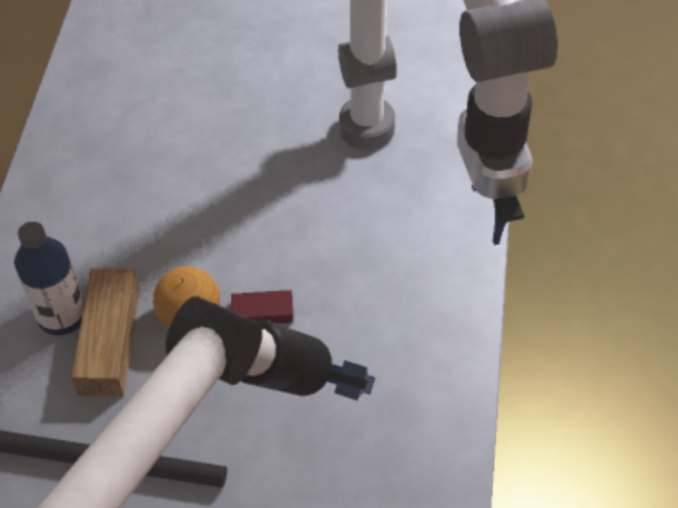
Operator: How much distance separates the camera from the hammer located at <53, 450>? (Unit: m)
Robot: 1.42 metres
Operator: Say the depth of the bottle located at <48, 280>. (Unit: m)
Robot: 1.44 metres
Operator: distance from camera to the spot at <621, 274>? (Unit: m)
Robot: 2.66 metres
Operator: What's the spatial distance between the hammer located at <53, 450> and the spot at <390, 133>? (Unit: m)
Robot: 0.63 metres
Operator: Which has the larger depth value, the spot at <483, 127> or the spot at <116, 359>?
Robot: the spot at <116, 359>
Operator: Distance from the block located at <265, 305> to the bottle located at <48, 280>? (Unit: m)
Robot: 0.27 metres
